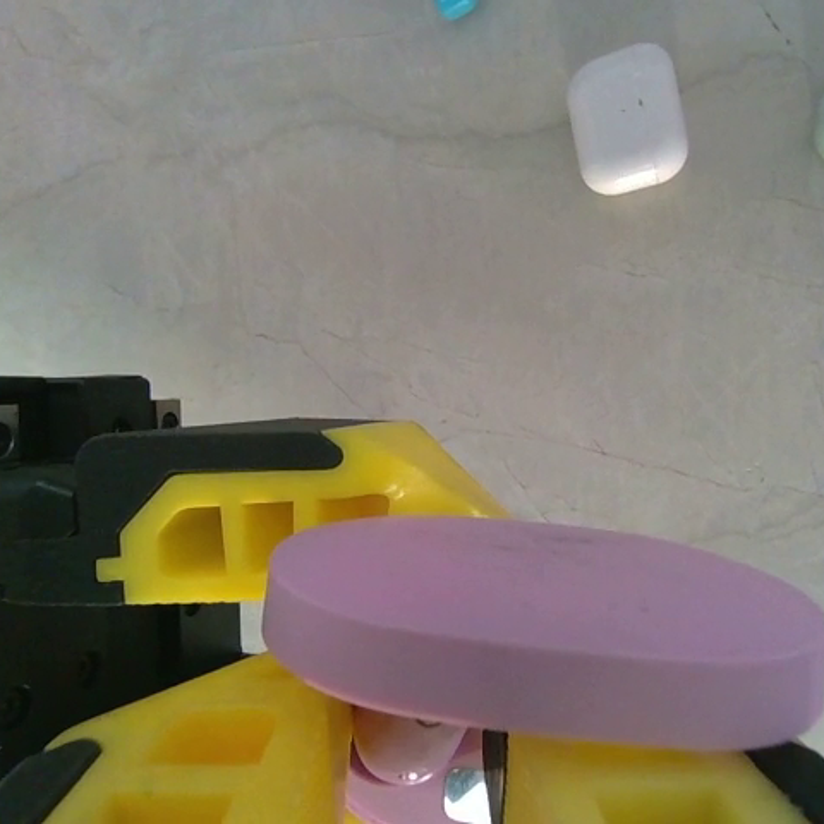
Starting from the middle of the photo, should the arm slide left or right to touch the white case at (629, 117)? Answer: right
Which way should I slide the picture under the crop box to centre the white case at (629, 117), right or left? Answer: left
